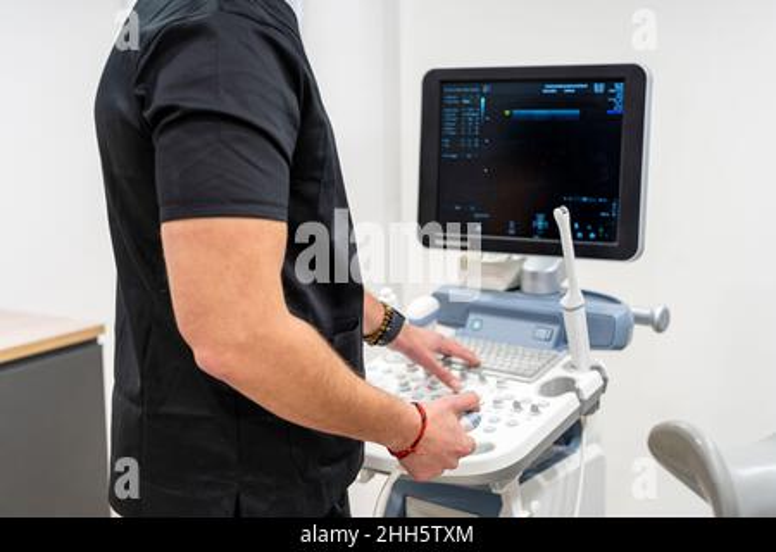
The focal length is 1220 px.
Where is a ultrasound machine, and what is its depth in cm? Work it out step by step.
Location: (525, 280)
Edges: (497, 514), (549, 69)
Apparent size = √((549 − 497)² + (514 − 69)²) = 448 px
True size ≈ 79.6 cm
Distance = focal length × true size / apparent size = 1220 × 79.6 / 448 = 216.8 cm
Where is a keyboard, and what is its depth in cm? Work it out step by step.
Location: (511, 357)
Edges: (445, 359), (557, 363)
Apparent size = √((557 − 445)² + (363 − 359)²) = 112 px
True size ≈ 19.6 cm
Distance = focal length × true size / apparent size = 1220 × 19.6 / 112 = 213.5 cm
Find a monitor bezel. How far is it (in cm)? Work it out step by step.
Location: (628, 157)
Edges: (421, 150), (645, 166)
Apparent size = √((645 − 421)² + (166 − 150)²) = 225 px
True size ≈ 38.8 cm
Distance = focal length × true size / apparent size = 1220 × 38.8 / 225 = 210.4 cm
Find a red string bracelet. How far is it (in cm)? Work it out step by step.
Location: (419, 435)
Edges: (400, 459), (425, 409)
Apparent size = √((425 − 400)² + (459 − 409)²) = 56 px
True size ≈ 7.9 cm
Distance = focal length × true size / apparent size = 1220 × 7.9 / 56 = 172.1 cm
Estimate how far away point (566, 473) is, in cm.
213.6
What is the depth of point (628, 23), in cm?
271.3
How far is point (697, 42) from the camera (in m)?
2.632
